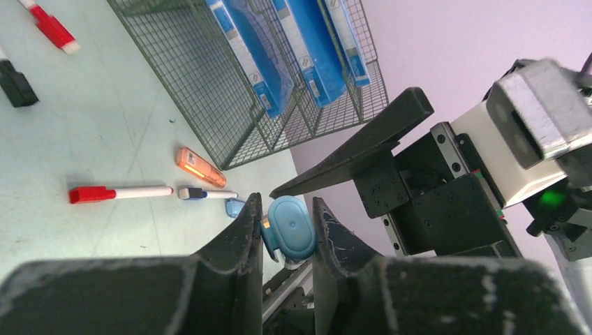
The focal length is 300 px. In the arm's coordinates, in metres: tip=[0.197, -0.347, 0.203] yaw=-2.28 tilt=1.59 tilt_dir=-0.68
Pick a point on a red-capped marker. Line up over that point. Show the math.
Red-capped marker: at (85, 195)
Going straight down, the gripper lands at: (51, 275)
Error right in the picture ≈ -0.014 m (as if seen from straight overhead; perspective puts the point's pixel right of the landing spot)
Error up in the picture ≈ 0.058 m
Picture right, in the arm's axes = (cos(yaw), sin(yaw)) = (cos(-2.28), sin(-2.28)) = (-0.651, -0.759)
Picture up, in the arm's axes = (-sin(yaw), cos(yaw)) = (0.759, -0.651)
Move = error right × picture right + error up × picture up = -0.014 × (-0.651, -0.759) + 0.058 × (0.759, -0.651) = (0.053, -0.027) m
New position = tip + move = (0.197, -0.347) + (0.053, -0.027) = (0.250, -0.374) m
Distance to move = √(0.053² + (-0.027)²) = 0.059 m
Lined up to begin with (within 0.02 m)? 0.059 ≥ 0.02, so no
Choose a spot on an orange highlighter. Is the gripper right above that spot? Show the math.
Orange highlighter: at (192, 163)
Going straight down, the gripper lands at: (51, 275)
Error right in the picture ≈ 0.074 m
Error up in the picture ≈ 0.162 m
Picture right, in the arm's axes = (cos(yaw), sin(yaw)) = (cos(-2.28), sin(-2.28)) = (-0.651, -0.759)
Picture up, in the arm's axes = (-sin(yaw), cos(yaw)) = (0.759, -0.651)
Move = error right × picture right + error up × picture up = 0.074 × (-0.651, -0.759) + 0.162 × (0.759, -0.651) = (0.075, -0.162) m
New position = tip + move = (0.197, -0.347) + (0.075, -0.162) = (0.272, -0.509) m
Distance to move = √(0.075² + (-0.162)²) = 0.179 m
Lined up (within 0.02 m)? 0.179 ≥ 0.02, so no
